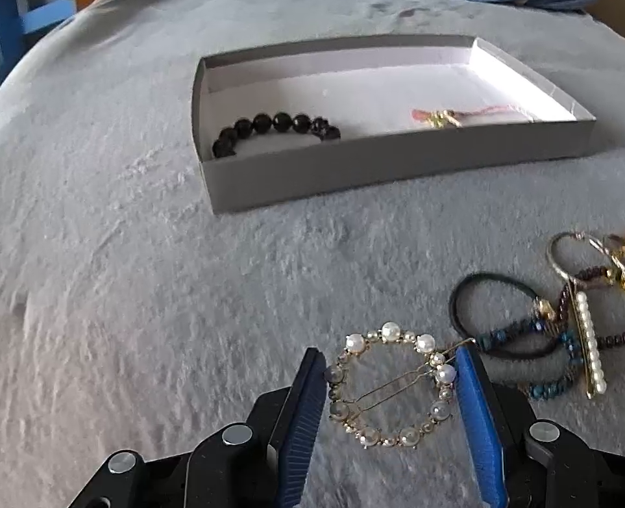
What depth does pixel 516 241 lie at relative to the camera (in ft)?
0.67

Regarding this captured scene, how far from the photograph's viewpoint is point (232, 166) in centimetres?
20.1

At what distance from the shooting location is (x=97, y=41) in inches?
19.35

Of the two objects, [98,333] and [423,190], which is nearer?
[98,333]

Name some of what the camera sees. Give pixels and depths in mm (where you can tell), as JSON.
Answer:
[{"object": "round pearl hair clip", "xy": [390, 396], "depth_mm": 148}, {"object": "pink cord bracelet", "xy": [452, 117]}, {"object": "black bead bracelet", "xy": [276, 134]}, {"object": "pearl bar clip", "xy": [587, 343], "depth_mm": 149}, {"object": "grey tray", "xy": [392, 168], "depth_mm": 231}]

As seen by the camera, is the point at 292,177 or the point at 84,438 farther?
the point at 292,177

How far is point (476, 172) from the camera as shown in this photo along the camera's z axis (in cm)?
24.8

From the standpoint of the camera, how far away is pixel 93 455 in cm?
13.1

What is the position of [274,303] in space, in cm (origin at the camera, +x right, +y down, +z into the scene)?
(-1.8, 2.2, 18.2)

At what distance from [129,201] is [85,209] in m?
0.04

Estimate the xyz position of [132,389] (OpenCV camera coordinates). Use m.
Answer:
(-0.080, 0.056, 0.153)

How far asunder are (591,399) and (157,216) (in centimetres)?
24.7

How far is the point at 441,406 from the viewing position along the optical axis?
0.12 m

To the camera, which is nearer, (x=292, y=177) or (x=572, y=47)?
(x=292, y=177)

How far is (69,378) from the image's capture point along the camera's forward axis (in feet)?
0.51

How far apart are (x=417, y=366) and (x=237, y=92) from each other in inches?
11.15

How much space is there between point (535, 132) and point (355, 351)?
0.21 meters

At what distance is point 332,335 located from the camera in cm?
16.9
